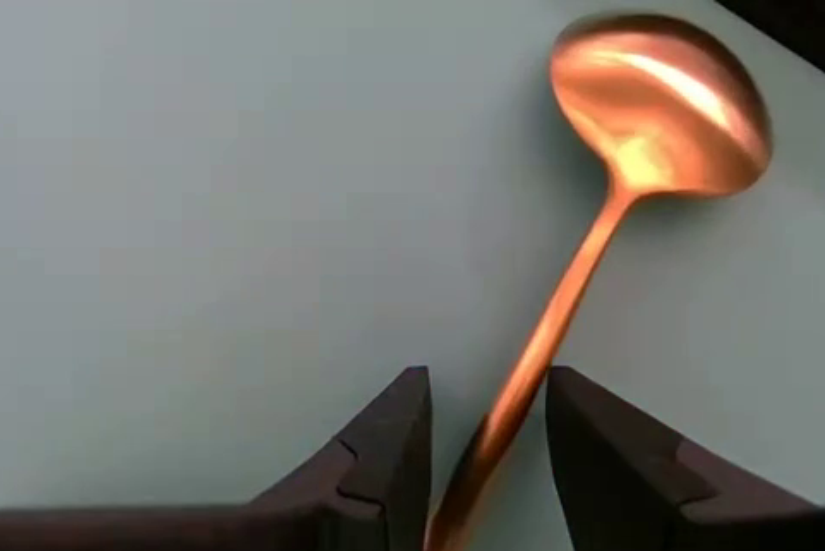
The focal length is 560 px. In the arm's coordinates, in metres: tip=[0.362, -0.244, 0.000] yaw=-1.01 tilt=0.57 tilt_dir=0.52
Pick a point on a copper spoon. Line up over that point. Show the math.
Copper spoon: at (656, 91)
Where the gripper would land: (476, 403)
Gap right in the picture ≈ 0.035 m
Gap up in the picture ≈ 0.061 m
Picture right, in the arm's axes = (cos(yaw), sin(yaw)) = (cos(-1.01), sin(-1.01)) = (0.532, -0.847)
Picture up, in the arm's axes = (-sin(yaw), cos(yaw)) = (0.847, 0.532)
Move = gap right * picture right + gap up * picture up = 0.035 * (0.532, -0.847) + 0.061 * (0.847, 0.532) = (0.070, 0.003) m
New position = tip + move = (0.362, -0.244) + (0.070, 0.003) = (0.432, -0.241) m
Length of the move = sqrt(0.070^2 + 0.003^2) = 0.070 m
Already lined up (within 0.02 m)? 0.070 >= 0.02, so no
